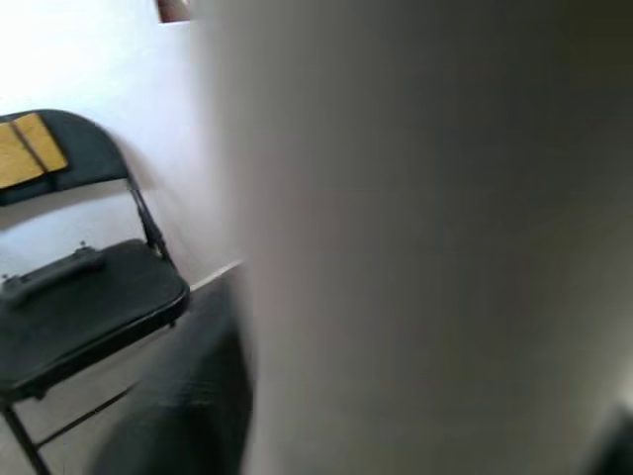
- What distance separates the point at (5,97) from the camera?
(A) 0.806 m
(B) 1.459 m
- (A) 0.806 m
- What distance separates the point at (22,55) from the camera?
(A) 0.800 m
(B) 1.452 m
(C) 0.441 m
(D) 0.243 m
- (A) 0.800 m
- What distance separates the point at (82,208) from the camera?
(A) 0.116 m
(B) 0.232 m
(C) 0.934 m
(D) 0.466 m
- (C) 0.934 m
